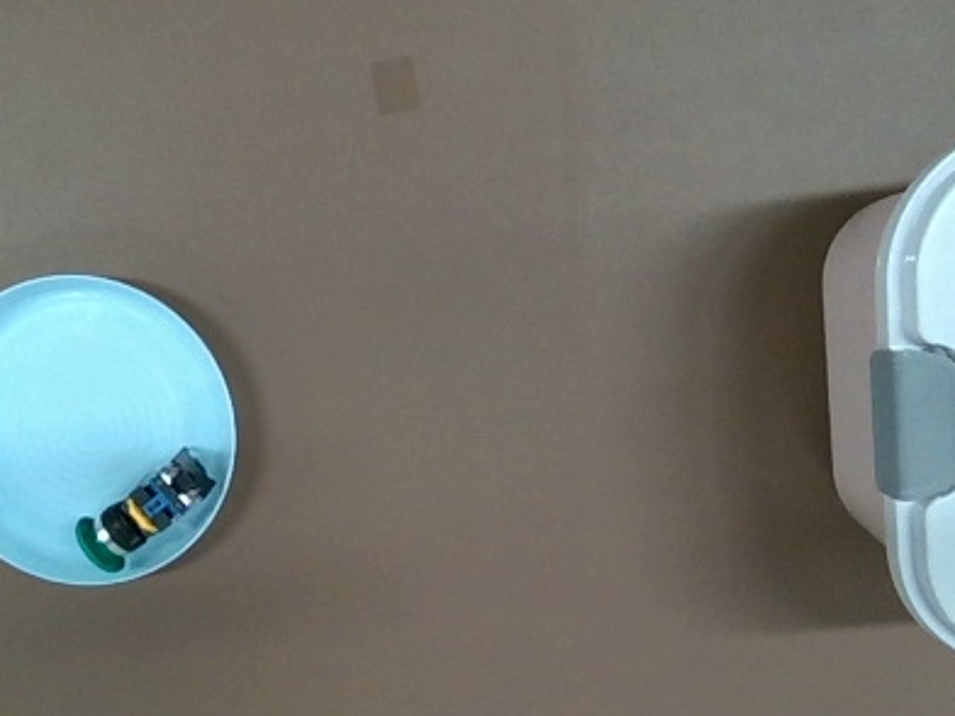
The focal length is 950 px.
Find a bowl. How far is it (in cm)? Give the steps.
Location: (37, 390)
Edge pixels: (81, 276), (81, 585)
Size in the image = 585 − 276 = 309 px
Actual size ≈ 18.3 cm
Distance = focal length × actual size ÷ size in the image = 950 × 18.3 ÷ 309 = 56.3 cm
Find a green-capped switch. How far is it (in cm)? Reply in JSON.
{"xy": [147, 515], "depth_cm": 53.3}
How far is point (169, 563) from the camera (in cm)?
57.8
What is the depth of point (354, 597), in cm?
57.5
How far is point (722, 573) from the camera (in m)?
0.562
